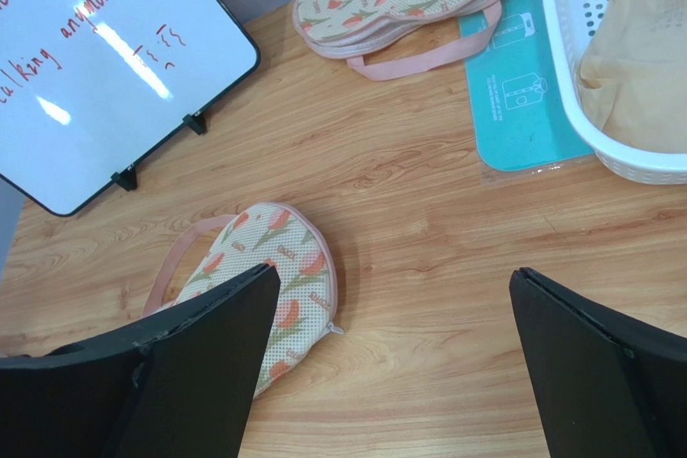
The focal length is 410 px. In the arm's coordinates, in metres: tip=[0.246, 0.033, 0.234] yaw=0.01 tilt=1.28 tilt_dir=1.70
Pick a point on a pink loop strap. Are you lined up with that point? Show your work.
Pink loop strap: pixel (451, 53)
Where the gripper would land if it went straight down: (496, 339)
Offset right in the image: about -0.017 m
Offset up in the image: about 0.303 m
Image right, in the arm's axes = (cos(yaw), sin(yaw)) = (cos(0.01), sin(0.01)) = (1.000, 0.010)
Image up, in the arm's axes = (-sin(yaw), cos(yaw)) = (-0.010, 1.000)
Move = offset right * image right + offset up * image up = -0.017 * (1.000, 0.010) + 0.303 * (-0.010, 1.000) = (-0.020, 0.303) m
Goal = tip + move = (0.246, 0.033) + (-0.020, 0.303) = (0.226, 0.336) m
Length of the move = sqrt((-0.020)^2 + 0.303^2) = 0.304 m
Lined up (within 0.02 m)? 0.304 >= 0.02, so no
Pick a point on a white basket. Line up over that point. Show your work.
White basket: pixel (649, 167)
Where the gripper would land if it went straight down: (496, 339)
Offset right in the image: about 0.120 m
Offset up in the image: about 0.092 m
Image right, in the arm's axes = (cos(yaw), sin(yaw)) = (cos(0.01), sin(0.01)) = (1.000, 0.010)
Image up, in the arm's axes = (-sin(yaw), cos(yaw)) = (-0.010, 1.000)
Move = offset right * image right + offset up * image up = 0.120 * (1.000, 0.010) + 0.092 * (-0.010, 1.000) = (0.119, 0.093) m
Goal = tip + move = (0.246, 0.033) + (0.119, 0.093) = (0.365, 0.126) m
Length of the move = sqrt(0.119^2 + 0.093^2) = 0.151 m
Lined up before the move (within 0.02 m)? 0.151 >= 0.02, so no
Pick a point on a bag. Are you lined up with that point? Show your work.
Bag: pixel (346, 27)
Where the gripper would land if it went straight down: (496, 339)
Offset right in the image: about -0.140 m
Offset up in the image: about 0.373 m
Image right, in the arm's axes = (cos(yaw), sin(yaw)) = (cos(0.01), sin(0.01)) = (1.000, 0.010)
Image up, in the arm's axes = (-sin(yaw), cos(yaw)) = (-0.010, 1.000)
Move = offset right * image right + offset up * image up = -0.140 * (1.000, 0.010) + 0.373 * (-0.010, 1.000) = (-0.144, 0.372) m
Goal = tip + move = (0.246, 0.033) + (-0.144, 0.372) = (0.102, 0.405) m
Length of the move = sqrt((-0.144)^2 + 0.372^2) = 0.399 m
Lined up (within 0.02 m)? 0.399 >= 0.02, so no
